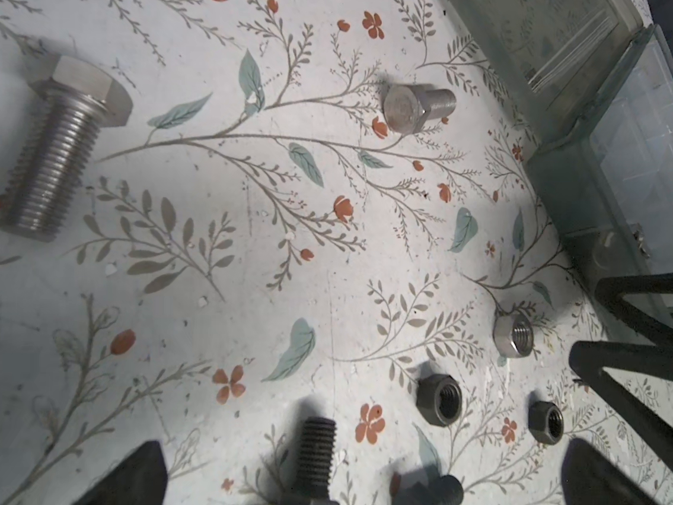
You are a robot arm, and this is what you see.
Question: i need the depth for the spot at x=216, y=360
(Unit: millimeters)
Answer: Close to 152 mm.

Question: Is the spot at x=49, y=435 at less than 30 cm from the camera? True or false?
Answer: True.

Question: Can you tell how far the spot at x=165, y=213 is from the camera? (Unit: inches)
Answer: Around 5.9 in.

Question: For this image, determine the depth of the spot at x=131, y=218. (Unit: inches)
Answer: The depth is 5.7 in.

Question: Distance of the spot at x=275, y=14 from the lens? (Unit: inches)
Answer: I'd say 7.5 in.

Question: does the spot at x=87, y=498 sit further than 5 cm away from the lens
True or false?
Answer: True.

